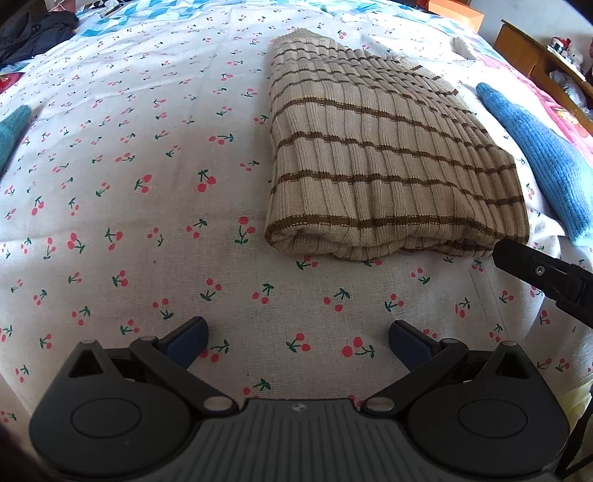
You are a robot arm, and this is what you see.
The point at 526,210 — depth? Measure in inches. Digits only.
5.6
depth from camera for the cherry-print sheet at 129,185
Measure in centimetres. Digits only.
16.5
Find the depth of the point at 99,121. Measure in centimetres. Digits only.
20.7
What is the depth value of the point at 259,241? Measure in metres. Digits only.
0.159
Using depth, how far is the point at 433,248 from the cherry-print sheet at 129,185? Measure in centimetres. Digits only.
21.0
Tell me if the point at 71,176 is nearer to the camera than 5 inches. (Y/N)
N.
